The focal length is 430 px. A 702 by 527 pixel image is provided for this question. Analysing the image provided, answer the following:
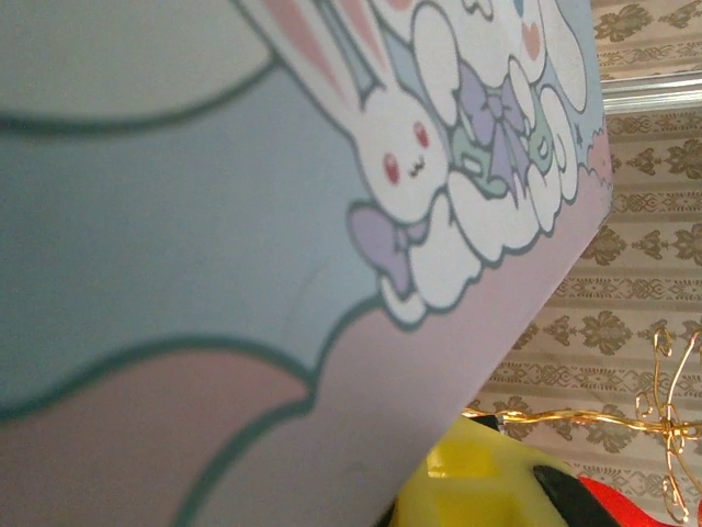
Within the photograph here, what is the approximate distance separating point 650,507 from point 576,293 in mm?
311

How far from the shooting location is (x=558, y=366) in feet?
2.173

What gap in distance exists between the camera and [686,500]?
0.573 meters

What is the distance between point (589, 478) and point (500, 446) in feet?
2.276

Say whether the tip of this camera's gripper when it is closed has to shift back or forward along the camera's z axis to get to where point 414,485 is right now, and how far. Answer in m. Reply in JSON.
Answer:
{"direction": "back", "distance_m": 0.034}

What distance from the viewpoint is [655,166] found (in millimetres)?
685

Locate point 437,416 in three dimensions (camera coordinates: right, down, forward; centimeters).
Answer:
(1.3, 2.5, 6.9)

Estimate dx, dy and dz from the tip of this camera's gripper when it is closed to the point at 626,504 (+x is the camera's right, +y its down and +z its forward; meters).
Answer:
(0.304, 0.235, 0.381)

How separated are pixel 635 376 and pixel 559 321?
0.419 feet

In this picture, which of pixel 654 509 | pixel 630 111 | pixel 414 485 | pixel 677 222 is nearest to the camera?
pixel 414 485

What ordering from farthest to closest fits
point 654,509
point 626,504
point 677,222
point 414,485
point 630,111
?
point 630,111, point 677,222, point 654,509, point 626,504, point 414,485

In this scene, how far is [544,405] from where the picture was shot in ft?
2.151

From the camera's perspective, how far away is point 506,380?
26.81 inches

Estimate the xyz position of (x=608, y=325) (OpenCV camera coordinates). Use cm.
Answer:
(39.1, 9.5, 65.4)

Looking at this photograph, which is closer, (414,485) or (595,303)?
(414,485)

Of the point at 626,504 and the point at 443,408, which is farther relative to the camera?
the point at 626,504

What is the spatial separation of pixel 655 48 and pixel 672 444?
0.563 metres

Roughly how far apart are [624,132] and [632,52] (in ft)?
0.422

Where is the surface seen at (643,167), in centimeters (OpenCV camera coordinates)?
(47.1, -15.8, 69.0)

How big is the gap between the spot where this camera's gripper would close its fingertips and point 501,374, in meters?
0.652

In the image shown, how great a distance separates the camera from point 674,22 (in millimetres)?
577

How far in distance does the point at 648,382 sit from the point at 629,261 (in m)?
0.183

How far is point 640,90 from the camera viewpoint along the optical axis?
690 mm

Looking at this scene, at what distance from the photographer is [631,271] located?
2.169 ft

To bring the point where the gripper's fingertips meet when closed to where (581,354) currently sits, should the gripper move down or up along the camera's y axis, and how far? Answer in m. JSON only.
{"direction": "down", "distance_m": 0.105}

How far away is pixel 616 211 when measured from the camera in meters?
0.687

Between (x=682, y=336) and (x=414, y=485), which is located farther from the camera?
(x=682, y=336)
